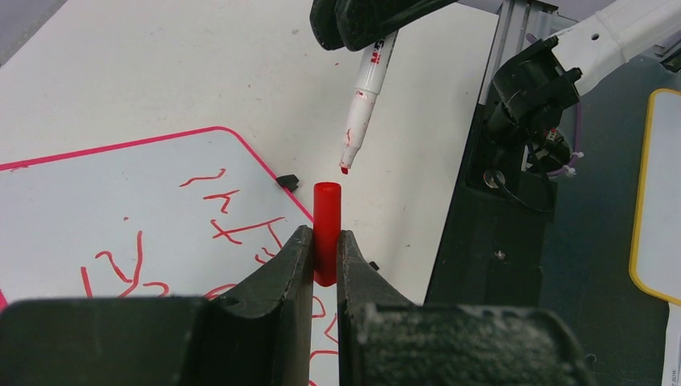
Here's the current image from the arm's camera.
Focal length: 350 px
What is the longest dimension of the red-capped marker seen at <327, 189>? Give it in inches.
roughly 1.6 inches
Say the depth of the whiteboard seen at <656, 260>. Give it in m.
roughly 0.445 meters
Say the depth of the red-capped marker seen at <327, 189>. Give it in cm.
roughly 12.8 centimeters
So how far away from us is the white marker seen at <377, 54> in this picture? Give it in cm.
roughly 11.7 centimeters
